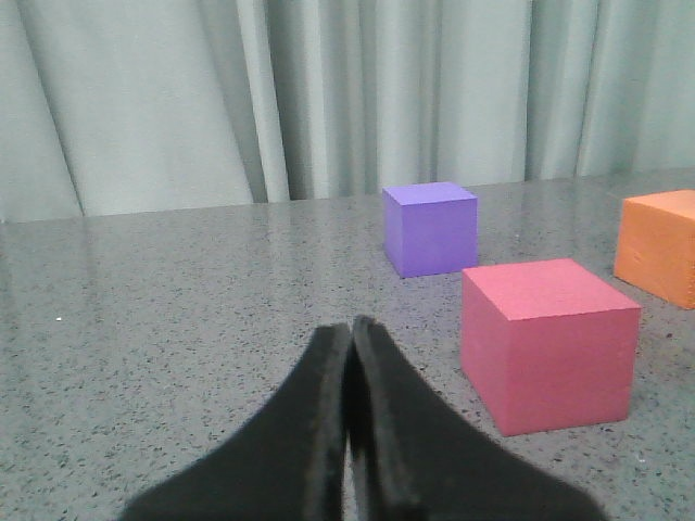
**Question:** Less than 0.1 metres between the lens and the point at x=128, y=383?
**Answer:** no

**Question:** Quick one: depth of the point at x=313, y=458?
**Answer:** 0.067 metres

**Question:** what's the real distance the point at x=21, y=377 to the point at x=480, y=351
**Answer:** 0.259 metres

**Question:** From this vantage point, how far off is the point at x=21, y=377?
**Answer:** 0.309 metres

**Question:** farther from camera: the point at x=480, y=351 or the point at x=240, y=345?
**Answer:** the point at x=240, y=345

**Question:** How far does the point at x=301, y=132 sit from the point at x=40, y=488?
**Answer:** 0.496 metres

